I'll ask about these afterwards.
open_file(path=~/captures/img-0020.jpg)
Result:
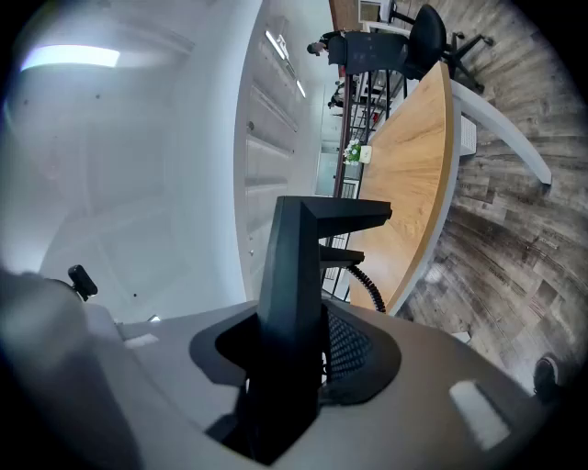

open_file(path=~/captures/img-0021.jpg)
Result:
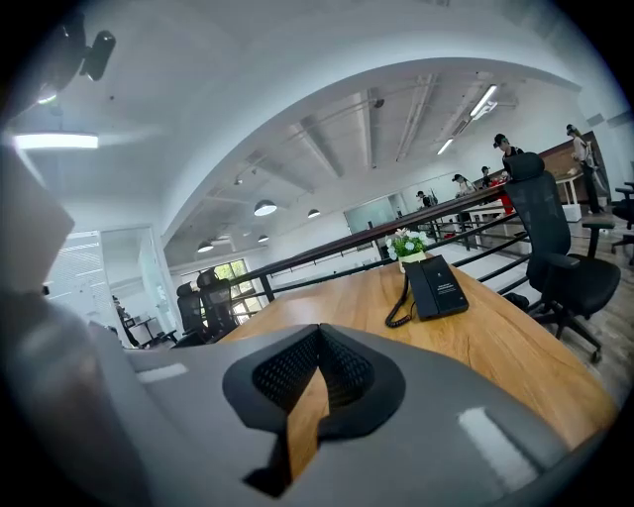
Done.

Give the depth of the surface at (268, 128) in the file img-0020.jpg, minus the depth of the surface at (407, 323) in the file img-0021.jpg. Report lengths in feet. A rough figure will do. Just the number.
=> 12
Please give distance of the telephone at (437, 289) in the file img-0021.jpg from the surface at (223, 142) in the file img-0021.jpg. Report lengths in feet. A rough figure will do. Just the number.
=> 6
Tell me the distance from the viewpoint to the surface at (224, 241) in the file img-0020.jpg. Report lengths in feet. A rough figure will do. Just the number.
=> 6
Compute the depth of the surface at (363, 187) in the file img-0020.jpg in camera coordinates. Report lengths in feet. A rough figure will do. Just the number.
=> 3
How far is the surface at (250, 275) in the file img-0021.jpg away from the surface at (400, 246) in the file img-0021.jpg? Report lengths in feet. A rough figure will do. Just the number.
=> 4
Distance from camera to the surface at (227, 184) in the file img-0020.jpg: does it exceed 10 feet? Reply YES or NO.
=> NO
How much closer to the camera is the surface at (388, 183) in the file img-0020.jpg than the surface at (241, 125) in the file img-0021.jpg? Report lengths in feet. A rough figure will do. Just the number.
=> 2
